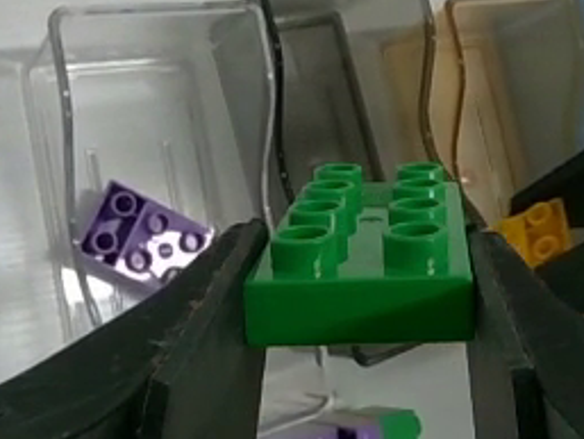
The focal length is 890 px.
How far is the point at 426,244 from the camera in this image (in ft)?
0.42

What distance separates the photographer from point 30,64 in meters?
0.37

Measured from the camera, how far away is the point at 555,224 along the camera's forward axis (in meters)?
0.32

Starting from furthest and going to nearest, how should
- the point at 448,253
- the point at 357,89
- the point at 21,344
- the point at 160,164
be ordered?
1. the point at 357,89
2. the point at 160,164
3. the point at 21,344
4. the point at 448,253

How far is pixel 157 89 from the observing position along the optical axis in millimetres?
392

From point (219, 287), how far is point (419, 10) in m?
0.29

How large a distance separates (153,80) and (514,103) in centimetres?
19.6

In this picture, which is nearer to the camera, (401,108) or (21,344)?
(21,344)

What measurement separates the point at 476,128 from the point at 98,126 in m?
0.20

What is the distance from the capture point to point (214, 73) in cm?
40.3

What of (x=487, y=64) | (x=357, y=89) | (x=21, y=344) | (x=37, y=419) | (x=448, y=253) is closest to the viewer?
(x=37, y=419)

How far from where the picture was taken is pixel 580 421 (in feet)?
0.22

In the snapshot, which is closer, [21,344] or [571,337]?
[571,337]

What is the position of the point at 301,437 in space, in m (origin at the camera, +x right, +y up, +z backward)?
(0.004, -0.080, -0.340)

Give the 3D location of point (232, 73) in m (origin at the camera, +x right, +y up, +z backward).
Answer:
(-0.026, 0.065, -0.398)

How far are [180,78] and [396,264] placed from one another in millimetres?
284

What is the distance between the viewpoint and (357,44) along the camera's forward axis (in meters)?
0.43

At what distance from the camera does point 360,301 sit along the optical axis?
0.12 m

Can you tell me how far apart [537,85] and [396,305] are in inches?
14.11

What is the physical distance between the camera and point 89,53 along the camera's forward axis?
0.38 metres

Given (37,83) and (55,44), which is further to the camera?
(37,83)

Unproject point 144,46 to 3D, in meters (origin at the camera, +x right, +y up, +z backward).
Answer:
(-0.062, 0.074, -0.383)

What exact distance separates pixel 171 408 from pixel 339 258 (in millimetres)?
50
